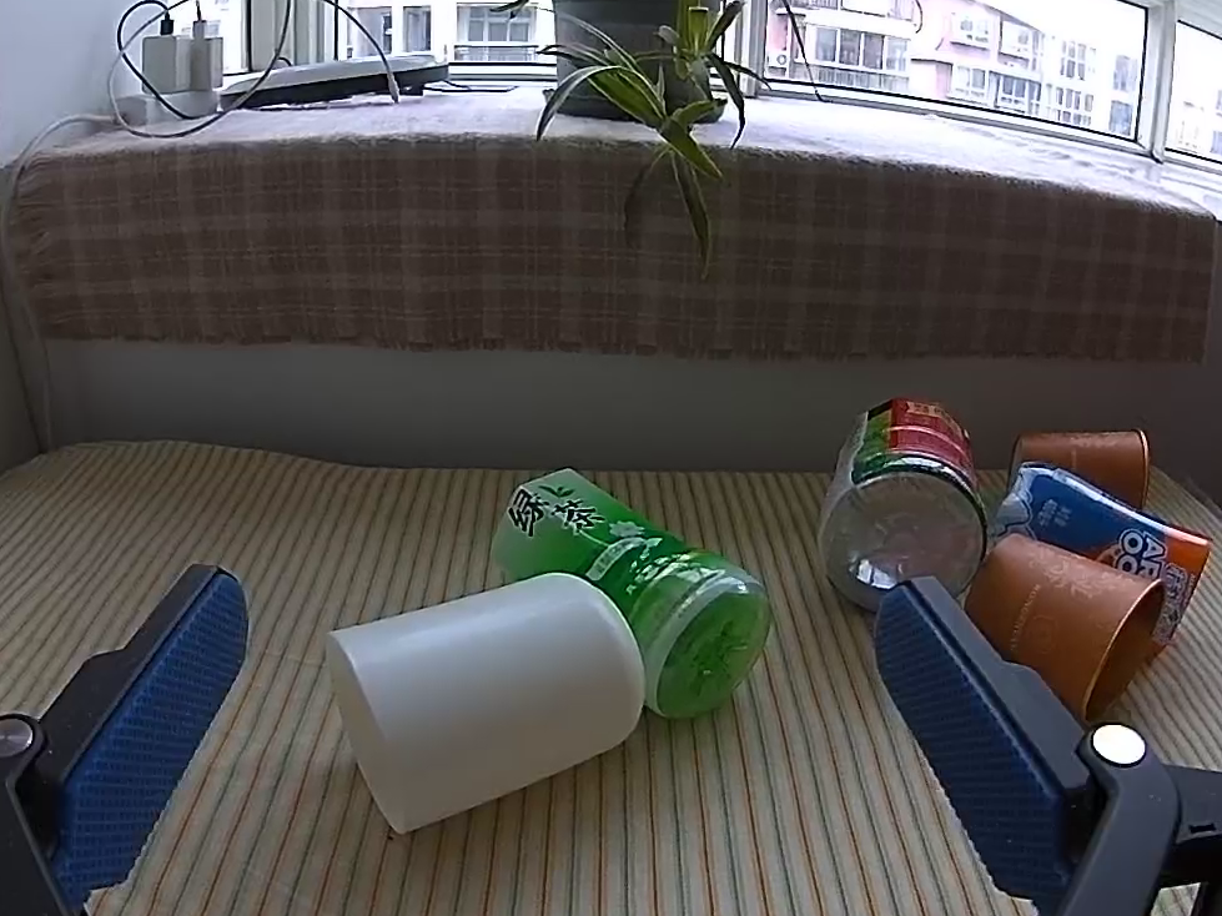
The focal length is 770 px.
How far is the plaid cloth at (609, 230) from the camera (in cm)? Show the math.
Actual size ≈ 13.7 cm
Edges: (606, 351), (612, 123)
Size in the image = √((612 − 606)² + (351 − 123)²) = 228 px
Distance from the camera = focal length × actual size / size in the image = 770 × 13.7 / 228 = 46.3 cm
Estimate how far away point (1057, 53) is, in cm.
110.3
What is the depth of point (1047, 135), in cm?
112.8
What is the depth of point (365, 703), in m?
0.202
